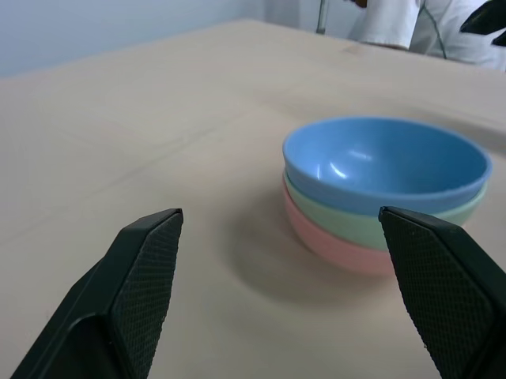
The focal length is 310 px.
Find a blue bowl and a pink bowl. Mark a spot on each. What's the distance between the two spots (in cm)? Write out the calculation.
Blue bowl: at (384, 163), depth: about 27.5 cm
Pink bowl: at (340, 250), depth: about 20.8 cm
Offset in the image plane: about 8.7 cm
Depth offset = 27.5 - 20.8 = 6.7 cm
Total distance = sqrt(offset in the image plane^2 + depth offset^2) = sqrt(8.7^2 + 6.7^2) = 11.0 cm
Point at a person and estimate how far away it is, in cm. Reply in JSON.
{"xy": [411, 27], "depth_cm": 85.8}
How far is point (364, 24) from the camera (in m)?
0.873
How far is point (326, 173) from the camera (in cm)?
27.0
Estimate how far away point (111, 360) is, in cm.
6.0
